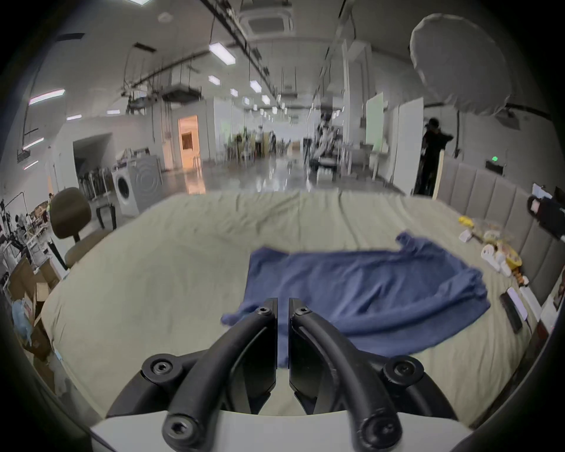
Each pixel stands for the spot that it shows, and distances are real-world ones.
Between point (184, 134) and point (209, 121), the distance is 4.5 ft.
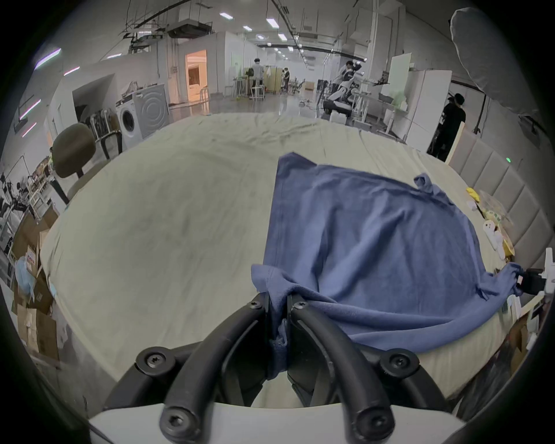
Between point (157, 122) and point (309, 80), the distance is 18.9 ft.
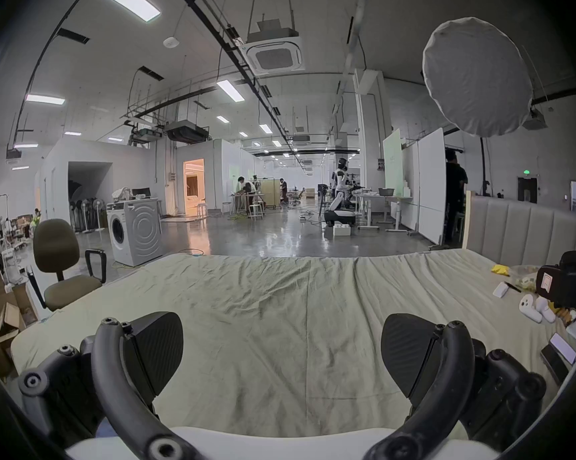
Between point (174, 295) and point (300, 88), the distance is 24.3 ft.
